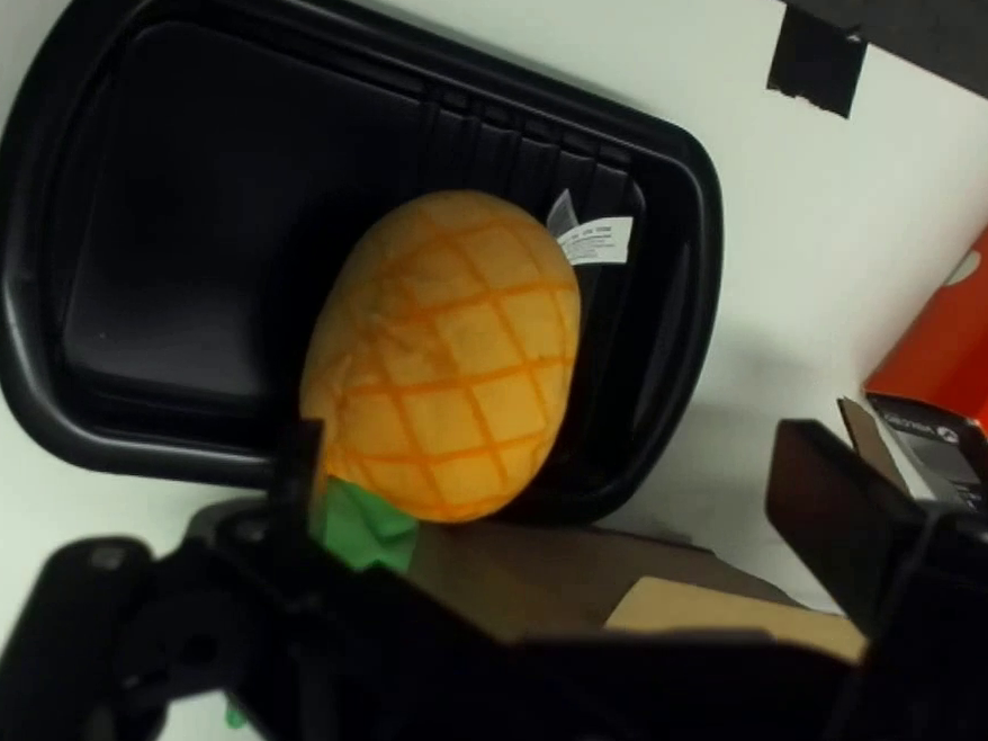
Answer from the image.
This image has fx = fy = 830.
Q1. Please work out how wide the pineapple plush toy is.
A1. Just about 7.6 centimetres.

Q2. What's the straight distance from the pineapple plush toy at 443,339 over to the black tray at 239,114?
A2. It's about 10.7 centimetres.

